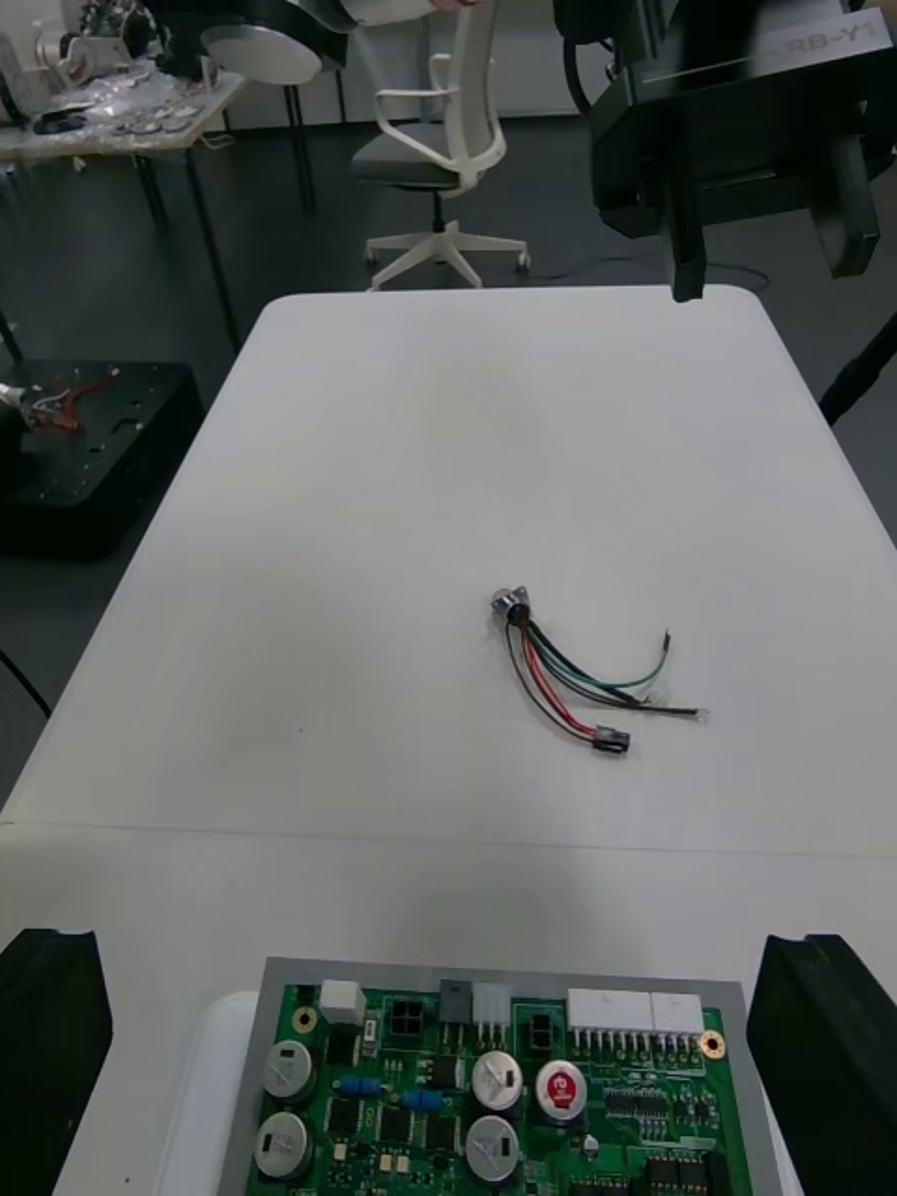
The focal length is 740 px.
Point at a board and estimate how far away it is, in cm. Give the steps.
Pixel: (400, 1097)
Endpoints: (305, 1090), (733, 1090)
Apparent size = 733 - 305 = 428 px
Physical size ≈ 15.5 cm
Distance from the camera = focal length × physical size / apparent size = 740 × 15.5 / 428 = 26.8 cm
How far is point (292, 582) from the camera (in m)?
0.682
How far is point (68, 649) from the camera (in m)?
1.615
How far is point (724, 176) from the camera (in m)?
0.305
